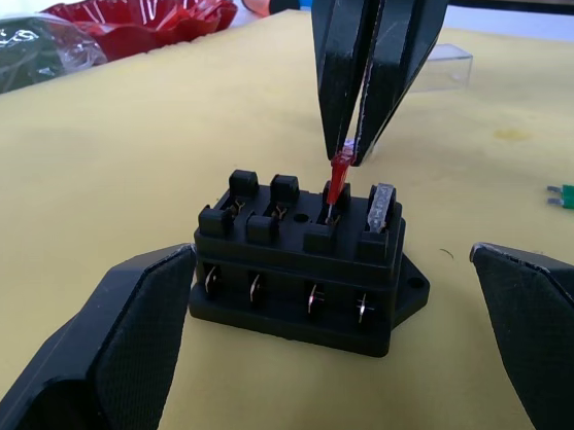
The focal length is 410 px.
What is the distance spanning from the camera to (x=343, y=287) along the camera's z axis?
11.9 cm

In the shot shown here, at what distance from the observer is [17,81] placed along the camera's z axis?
0.36 m

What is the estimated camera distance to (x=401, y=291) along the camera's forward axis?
0.14m

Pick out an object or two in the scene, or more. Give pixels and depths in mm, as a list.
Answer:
- fuse box (306,262): 121 mm
- red fuse (336,177): 130 mm

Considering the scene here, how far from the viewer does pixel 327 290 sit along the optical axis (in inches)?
4.81

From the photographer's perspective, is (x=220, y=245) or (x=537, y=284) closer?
(x=537, y=284)

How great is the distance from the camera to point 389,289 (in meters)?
0.11

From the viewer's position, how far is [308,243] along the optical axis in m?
0.12

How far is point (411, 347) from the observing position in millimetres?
126

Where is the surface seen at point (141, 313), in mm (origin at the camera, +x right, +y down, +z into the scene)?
(-25, 17, 69)

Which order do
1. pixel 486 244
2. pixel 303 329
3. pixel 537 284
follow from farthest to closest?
pixel 303 329 > pixel 486 244 > pixel 537 284

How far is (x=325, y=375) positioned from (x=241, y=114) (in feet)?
0.67

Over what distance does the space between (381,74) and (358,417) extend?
3.66 inches

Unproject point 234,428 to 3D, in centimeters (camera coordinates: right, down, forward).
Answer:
(-1.4, 5.7, 10.7)

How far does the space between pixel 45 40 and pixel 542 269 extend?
0.44m

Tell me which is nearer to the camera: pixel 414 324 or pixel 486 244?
pixel 486 244

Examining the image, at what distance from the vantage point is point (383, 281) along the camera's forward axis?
0.12m
